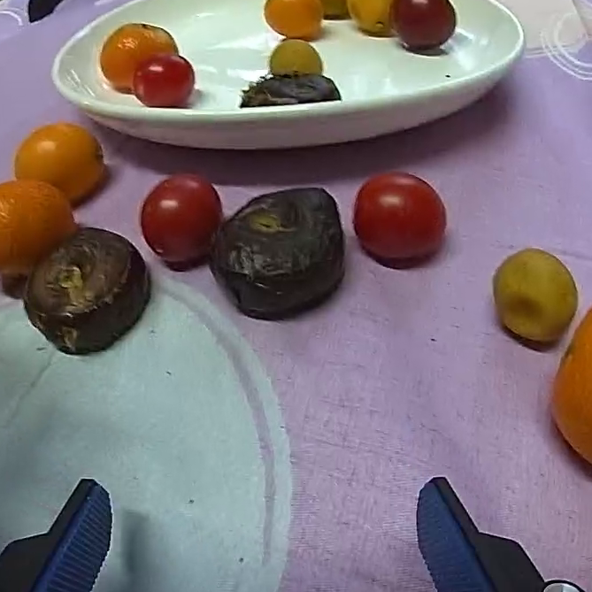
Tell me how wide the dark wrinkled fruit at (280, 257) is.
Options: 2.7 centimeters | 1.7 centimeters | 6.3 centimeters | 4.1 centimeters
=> 4.1 centimeters
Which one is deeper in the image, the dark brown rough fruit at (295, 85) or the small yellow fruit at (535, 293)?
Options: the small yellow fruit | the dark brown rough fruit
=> the dark brown rough fruit
